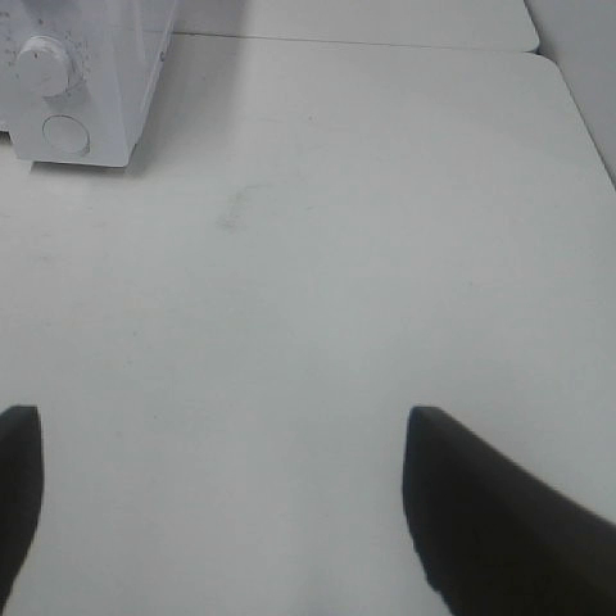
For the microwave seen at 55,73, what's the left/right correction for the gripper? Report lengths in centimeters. 10.9 centimeters left, roughly.
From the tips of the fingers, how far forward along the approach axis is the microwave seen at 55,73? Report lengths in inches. Looks like 14.4 inches.
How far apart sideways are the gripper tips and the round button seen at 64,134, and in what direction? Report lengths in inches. Estimate: 4.6 inches left.
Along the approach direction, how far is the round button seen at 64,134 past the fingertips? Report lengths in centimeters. 40.9 centimeters in the pointing direction.
